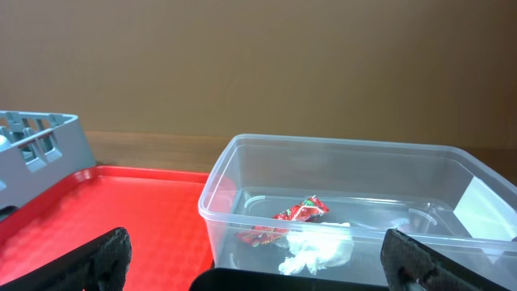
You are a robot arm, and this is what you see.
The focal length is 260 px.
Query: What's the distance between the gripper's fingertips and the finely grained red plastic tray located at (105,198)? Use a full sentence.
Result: From the fingertips, the distance to the finely grained red plastic tray comes to 408 mm.
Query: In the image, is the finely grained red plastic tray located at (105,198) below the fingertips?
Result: No.
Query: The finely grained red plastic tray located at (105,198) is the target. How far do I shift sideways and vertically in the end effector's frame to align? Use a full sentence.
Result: Aligning the claw with the finely grained red plastic tray located at (105,198) in the end effector's frame takes 244 mm left and 182 mm down.
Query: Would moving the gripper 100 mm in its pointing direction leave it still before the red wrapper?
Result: Yes.
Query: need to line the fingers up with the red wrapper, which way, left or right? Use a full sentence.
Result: The red wrapper lies to the gripper's right.
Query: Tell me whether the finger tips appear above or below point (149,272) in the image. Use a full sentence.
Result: In the image, the finger tips are above point (149,272).
